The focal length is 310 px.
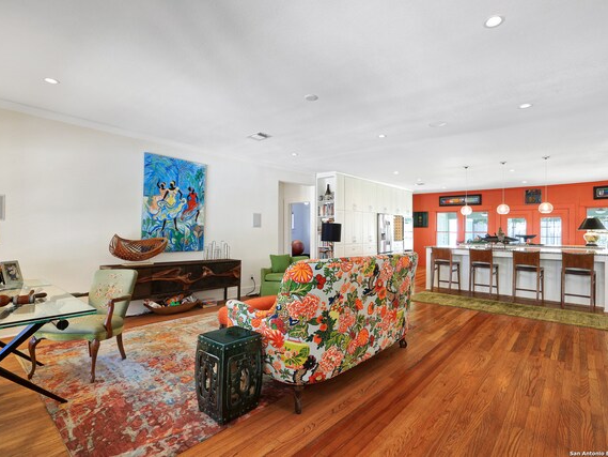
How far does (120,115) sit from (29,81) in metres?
0.93

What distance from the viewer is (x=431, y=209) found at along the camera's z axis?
1114cm

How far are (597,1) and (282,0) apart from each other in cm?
195

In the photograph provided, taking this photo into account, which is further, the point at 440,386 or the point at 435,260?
the point at 435,260

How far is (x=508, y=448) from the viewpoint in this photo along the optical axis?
1747 millimetres

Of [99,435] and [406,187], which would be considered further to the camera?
[406,187]

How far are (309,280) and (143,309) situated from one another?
12.6 ft

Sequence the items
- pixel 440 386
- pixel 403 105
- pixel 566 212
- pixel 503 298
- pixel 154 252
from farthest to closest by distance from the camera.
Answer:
pixel 566 212 → pixel 503 298 → pixel 154 252 → pixel 403 105 → pixel 440 386

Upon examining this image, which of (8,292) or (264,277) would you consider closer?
(8,292)

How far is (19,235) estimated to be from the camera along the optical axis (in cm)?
387

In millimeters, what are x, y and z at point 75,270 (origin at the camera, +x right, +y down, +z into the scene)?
(-3045, 557, 4280)

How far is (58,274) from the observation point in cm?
414

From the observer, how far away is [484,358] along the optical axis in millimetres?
3040

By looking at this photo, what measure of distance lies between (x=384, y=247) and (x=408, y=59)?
6857 mm

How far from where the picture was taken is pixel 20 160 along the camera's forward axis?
3.88 m

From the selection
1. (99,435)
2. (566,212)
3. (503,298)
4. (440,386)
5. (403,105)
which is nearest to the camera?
(99,435)

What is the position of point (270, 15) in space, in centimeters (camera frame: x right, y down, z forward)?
(-22, -142, 207)

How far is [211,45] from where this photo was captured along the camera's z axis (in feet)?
8.04

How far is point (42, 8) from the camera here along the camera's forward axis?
2.11 metres

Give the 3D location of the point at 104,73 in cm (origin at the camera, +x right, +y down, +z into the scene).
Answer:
(-186, -145, 299)

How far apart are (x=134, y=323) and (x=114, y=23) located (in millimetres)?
3617

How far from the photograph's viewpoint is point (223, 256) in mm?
5813

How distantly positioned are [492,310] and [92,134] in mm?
6535
